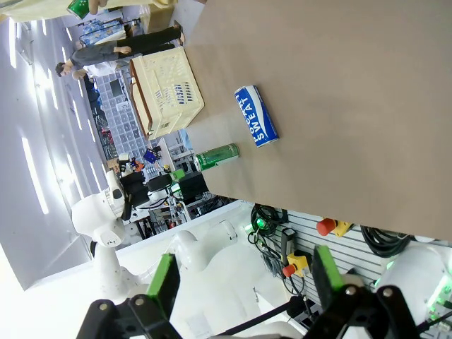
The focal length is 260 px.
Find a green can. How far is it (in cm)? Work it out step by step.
Location: (212, 158)
Opposite edges: (195, 164), (238, 149)
Apparent size = sqrt((238 - 195)^2 + (164 - 149)^2) = 46 px
Physical size ≈ 13.3 cm
Distance from the camera = focal length * physical size / apparent size = 260 * 13.3 / 46 = 75.2 cm
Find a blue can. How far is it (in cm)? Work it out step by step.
Location: (248, 98)
Opposite edges: (244, 86), (268, 142)
Apparent size = sqrt((268 - 244)^2 + (142 - 86)^2) = 61 px
Physical size ≈ 12.7 cm
Distance from the camera = focal length * physical size / apparent size = 260 * 12.7 / 61 = 54.1 cm
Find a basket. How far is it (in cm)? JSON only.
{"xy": [167, 99], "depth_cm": 79.4}
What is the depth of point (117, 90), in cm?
426.6
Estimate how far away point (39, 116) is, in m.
2.636
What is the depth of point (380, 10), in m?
0.219
